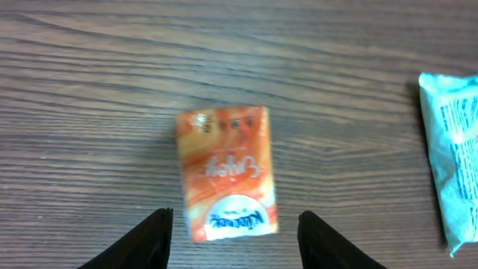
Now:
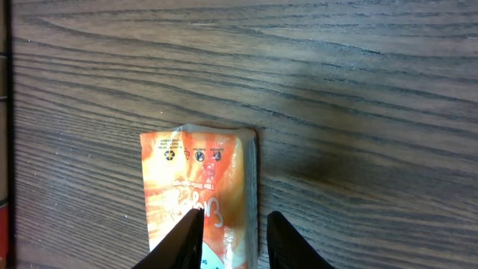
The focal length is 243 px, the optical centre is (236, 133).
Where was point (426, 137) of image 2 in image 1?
[360, 103]
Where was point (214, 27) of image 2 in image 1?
[220, 33]
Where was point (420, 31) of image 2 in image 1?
[349, 41]
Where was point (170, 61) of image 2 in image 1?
[182, 59]
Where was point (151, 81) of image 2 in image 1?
[163, 76]
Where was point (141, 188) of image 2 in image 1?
[156, 174]
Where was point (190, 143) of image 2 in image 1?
[225, 115]
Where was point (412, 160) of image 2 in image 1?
[355, 117]
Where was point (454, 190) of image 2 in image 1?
[377, 132]
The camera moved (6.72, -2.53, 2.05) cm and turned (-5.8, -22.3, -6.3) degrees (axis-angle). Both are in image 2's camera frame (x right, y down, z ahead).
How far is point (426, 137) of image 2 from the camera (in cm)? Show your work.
In image 1: (360, 103)
Lens distortion: small
Without the rotation = (360, 103) rotated by (5.8, 22.3, 6.3) degrees = (529, 87)
Parallax in x = 529 − 426 = 103 px
Pixels from centre = 529 − 236 = 293 px
Depth = (focal length × move right − pixels from centre × move ahead) / parallax = (243 × 6.72 − 293 × 2.05) / 103 = (1632.96 − 600.65) / 103 = 1032.31 / 103 = 10.0 cm
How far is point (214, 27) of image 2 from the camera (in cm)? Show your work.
In image 1: (220, 33)
Lens distortion: small
Without the rotation = (220, 33) rotated by (5.8, 22.3, 6.3) degrees = (333, -1)
Parallax in x = 333 − 214 = 119 px
Pixels from centre = 333 − 236 = 97 px
Depth = (focal length × move right − pixels from centre × move ahead) / parallax = (243 × 6.72 − 97 × 2.05) / 119 = (1632.96 − 198.85) / 119 = 1434.11 / 119 = 12.1 cm
